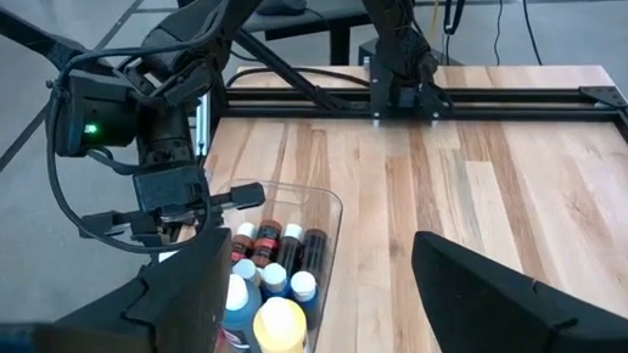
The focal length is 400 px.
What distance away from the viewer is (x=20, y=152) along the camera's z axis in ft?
6.387

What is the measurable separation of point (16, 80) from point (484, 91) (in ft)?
9.162

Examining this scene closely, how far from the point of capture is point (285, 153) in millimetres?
717

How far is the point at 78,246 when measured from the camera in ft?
5.109

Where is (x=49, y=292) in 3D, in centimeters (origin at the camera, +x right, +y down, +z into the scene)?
(-100.5, 44.2, 141.9)

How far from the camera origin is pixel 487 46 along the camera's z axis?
2.515 m

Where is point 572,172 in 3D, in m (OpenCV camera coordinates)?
(0.416, -0.007, 0.664)

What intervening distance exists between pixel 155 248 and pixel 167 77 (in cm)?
17.2

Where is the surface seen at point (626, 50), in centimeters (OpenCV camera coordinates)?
(182.2, -73.7, 243.5)

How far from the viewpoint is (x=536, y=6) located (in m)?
2.844

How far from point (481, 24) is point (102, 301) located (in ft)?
10.004

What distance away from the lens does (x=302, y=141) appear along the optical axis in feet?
2.412

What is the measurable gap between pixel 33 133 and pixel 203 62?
217.2cm

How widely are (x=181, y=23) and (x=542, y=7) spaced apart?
10.258 ft

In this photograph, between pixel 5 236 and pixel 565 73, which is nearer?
pixel 565 73

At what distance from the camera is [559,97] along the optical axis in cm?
76.8

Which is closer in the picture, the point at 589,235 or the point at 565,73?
the point at 589,235

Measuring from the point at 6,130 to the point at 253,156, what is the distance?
2.103m

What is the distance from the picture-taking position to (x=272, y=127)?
2.520 feet

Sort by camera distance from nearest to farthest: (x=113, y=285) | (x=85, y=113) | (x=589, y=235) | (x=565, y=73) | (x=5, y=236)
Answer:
(x=85, y=113) < (x=589, y=235) < (x=565, y=73) < (x=113, y=285) < (x=5, y=236)

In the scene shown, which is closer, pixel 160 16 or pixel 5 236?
pixel 5 236

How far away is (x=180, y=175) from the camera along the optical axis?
34.0 cm

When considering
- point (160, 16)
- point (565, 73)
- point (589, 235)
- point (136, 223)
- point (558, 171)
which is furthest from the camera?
point (160, 16)
